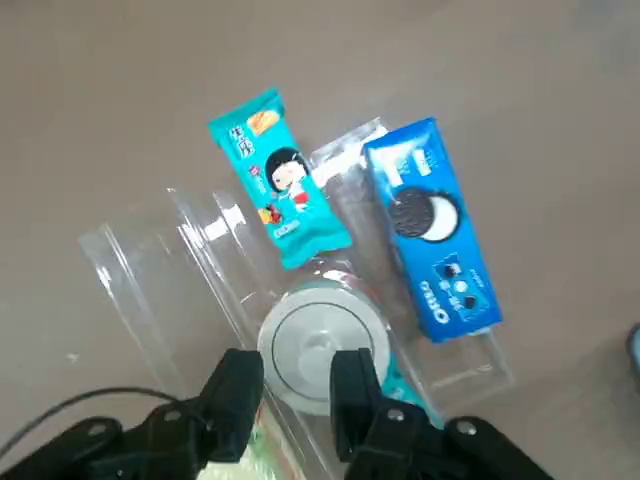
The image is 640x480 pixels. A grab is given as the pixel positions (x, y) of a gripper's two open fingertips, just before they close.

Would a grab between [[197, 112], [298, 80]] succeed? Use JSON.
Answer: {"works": false, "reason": "slips"}

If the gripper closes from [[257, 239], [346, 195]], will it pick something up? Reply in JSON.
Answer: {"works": true}

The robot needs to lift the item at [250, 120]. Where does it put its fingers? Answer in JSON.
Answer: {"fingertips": [[245, 205], [324, 164]]}

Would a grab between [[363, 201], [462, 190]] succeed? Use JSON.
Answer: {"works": true}

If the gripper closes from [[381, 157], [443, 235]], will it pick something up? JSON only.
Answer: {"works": false, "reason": "too_narrow"}

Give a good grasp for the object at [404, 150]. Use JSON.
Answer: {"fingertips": [[371, 223], [462, 191]]}

